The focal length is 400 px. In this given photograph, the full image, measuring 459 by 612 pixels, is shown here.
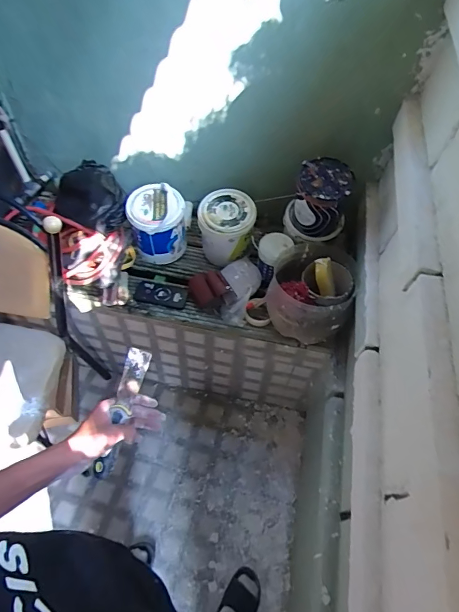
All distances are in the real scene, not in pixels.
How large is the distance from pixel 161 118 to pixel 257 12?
1.246ft

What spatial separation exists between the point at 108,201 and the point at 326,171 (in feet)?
2.078

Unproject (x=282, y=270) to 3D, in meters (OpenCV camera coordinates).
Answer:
(0.162, -0.109, 1.243)

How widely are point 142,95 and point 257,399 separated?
3.820 feet

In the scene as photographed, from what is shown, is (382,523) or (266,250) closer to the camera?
(382,523)

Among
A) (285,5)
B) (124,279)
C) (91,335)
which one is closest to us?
(285,5)

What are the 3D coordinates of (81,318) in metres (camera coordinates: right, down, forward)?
(-0.486, 0.042, 1.326)

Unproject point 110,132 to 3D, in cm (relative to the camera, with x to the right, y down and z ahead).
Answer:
(-37.2, -54.1, 125.7)

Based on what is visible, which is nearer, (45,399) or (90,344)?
(45,399)

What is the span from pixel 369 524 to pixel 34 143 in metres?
1.363

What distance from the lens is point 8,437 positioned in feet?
3.445

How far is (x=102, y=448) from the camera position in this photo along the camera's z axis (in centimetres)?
54.7

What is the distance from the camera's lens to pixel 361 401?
928 mm

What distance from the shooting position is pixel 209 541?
1.389 metres

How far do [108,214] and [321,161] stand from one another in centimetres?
63.3

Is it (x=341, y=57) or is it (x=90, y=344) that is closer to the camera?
(x=341, y=57)

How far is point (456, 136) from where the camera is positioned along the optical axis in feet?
2.562

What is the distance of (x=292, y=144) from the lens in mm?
1269

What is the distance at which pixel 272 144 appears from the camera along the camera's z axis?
128.1 centimetres

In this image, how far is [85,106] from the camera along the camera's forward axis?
3.978 feet

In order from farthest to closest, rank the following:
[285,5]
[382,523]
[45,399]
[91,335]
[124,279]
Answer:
[91,335]
[124,279]
[45,399]
[285,5]
[382,523]

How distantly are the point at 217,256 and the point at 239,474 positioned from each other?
81.9cm

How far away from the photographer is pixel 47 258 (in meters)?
1.024
